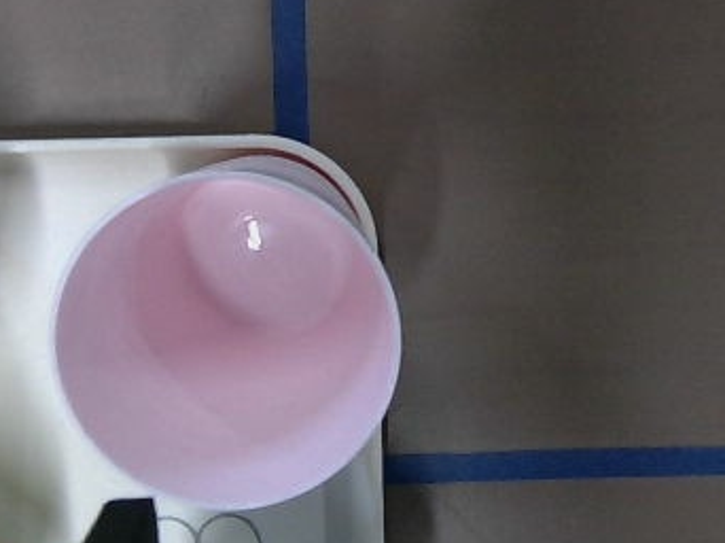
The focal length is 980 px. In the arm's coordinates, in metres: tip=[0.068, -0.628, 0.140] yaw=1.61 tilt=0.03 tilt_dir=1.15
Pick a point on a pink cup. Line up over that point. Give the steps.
Pink cup: pixel (227, 317)
Where the gripper would land: (421, 291)
Gap right in the picture: about -0.059 m
Gap up in the picture: about -0.005 m
Picture right, in the arm's axes = (cos(yaw), sin(yaw)) = (cos(1.61), sin(1.61)) = (-0.039, 0.999)
Picture up, in the arm's axes = (-sin(yaw), cos(yaw)) = (-0.999, -0.039)
Move = gap right * picture right + gap up * picture up = -0.059 * (-0.039, 0.999) + (-0.005) * (-0.999, -0.039) = (0.007, -0.059) m
Goal = tip + move = (0.068, -0.628) + (0.007, -0.059) = (0.075, -0.687) m
Length of the move = sqrt(0.007^2 + (-0.059)^2) = 0.059 m
Lined up to begin with (within 0.02 m)? 0.059 >= 0.02, so no
